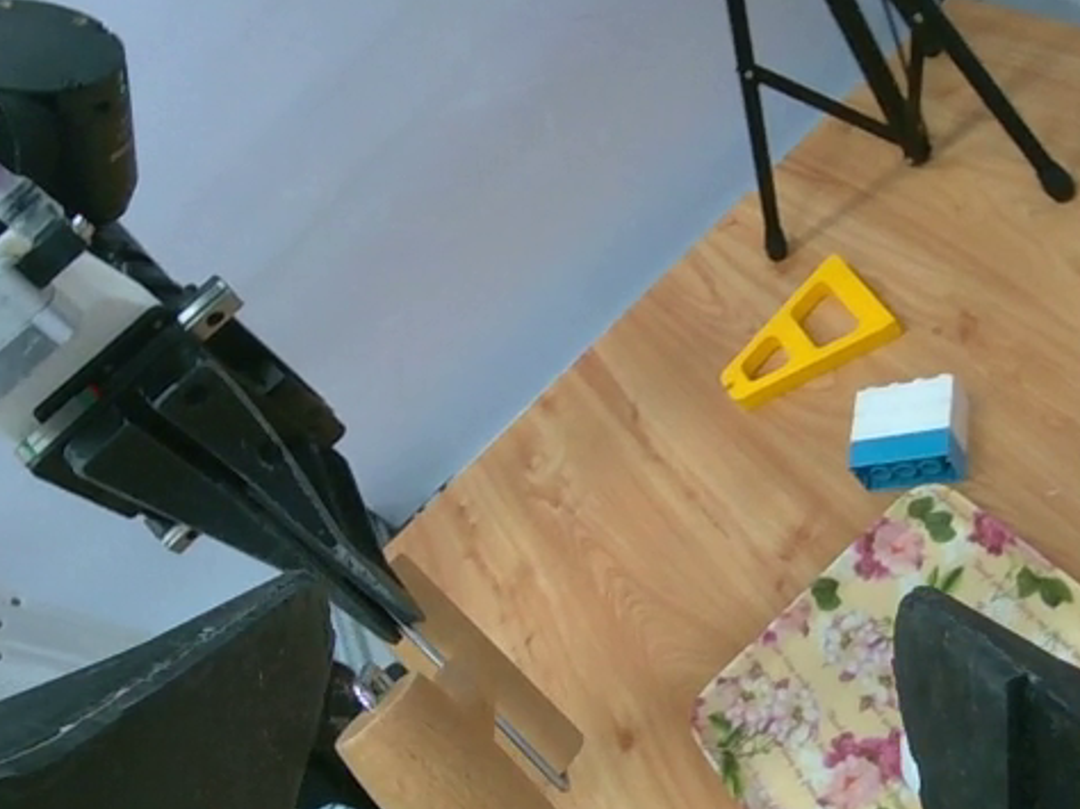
[request] If the yellow triangle were pushed to the right in the image, would it end up nearer the photo's centre?
Options: no | yes
[reply] no
[request] If the yellow triangle were pushed to the left in the image, would it end up nearer the photo's centre?
Options: no | yes
[reply] yes
[request] If this image were displayed normally, would the white-and-blue block at (x=903, y=429) show up on the right or left half?
Options: right | left
[reply] right
